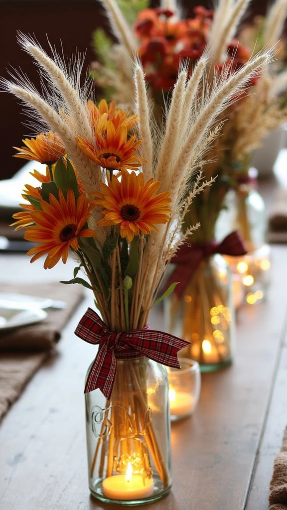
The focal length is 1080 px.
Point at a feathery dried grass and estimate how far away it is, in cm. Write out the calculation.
Location: (144, 121)
Endpoints: (138, 64), (149, 178)
Apparent size = √((149 − 138)² + (178 − 64)²) = 115 px
Real size ≈ 9.6 cm
Depth = focal length × real size / apparent size = 1080 × 9.6 / 115 = 90.2 cm
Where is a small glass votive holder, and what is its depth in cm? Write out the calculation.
Location: (184, 388)
Endpoints: (179, 419), (188, 358)
Apparent size = √((188 − 179)² + (419 − 358)²) = 62 px
Real size ≈ 6.4 cm
Depth = focal length × real size / apparent size = 1080 × 6.4 / 62 = 111.5 cm
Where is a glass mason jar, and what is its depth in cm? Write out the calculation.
Location: (130, 436)
Endpoints: (124, 504), (137, 358)
Apparent size = √((137 − 124)² + (504 − 358)²) = 147 px
Real size ≈ 12.9 cm
Depth = focal length × real size / apparent size = 1080 × 12.9 / 147 = 94.8 cm
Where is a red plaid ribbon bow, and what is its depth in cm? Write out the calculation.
Location: (123, 348)
Endpoints: (79, 337), (188, 344)
Apparent size = √((188 − 79)² + (344 − 337)²) = 109 px
Real size ≈ 9.4 cm
Depth = focal length × real size / apparent size = 1080 × 9.4 / 109 = 93.1 cm
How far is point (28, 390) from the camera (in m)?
1.21
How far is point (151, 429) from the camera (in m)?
0.95
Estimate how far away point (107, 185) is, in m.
0.89
